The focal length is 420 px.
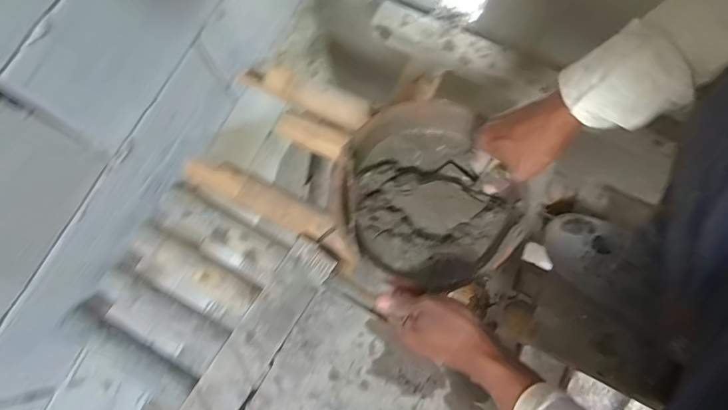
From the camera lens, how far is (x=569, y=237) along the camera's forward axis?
0.610 m

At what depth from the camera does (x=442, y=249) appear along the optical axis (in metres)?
0.508

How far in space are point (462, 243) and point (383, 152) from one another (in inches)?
6.78

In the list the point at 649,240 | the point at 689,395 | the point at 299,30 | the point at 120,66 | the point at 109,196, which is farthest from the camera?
the point at 299,30

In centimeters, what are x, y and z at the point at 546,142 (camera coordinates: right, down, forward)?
(18.0, -6.1, 41.6)

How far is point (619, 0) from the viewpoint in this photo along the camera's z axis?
670 mm

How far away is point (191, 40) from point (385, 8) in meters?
0.351

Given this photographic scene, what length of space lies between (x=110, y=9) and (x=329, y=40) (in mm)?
667

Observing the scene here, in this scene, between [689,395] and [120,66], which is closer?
[689,395]

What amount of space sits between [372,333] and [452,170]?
0.877ft

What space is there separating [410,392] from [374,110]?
0.458 metres

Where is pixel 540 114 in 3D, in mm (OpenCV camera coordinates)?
(173, -89, 415)

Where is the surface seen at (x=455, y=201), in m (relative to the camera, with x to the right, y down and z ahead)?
(0.117, -0.005, 0.537)

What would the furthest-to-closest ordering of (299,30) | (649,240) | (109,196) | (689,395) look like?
1. (299,30)
2. (109,196)
3. (649,240)
4. (689,395)

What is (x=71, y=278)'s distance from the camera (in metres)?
0.658

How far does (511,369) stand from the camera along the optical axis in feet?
1.237

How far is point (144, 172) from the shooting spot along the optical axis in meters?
0.672

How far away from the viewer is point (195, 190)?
0.708m

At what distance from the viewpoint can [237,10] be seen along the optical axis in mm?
734

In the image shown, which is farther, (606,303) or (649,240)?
(606,303)

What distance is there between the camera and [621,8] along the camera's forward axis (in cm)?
67.6

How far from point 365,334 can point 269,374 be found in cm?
15.1

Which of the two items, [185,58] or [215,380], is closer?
[215,380]
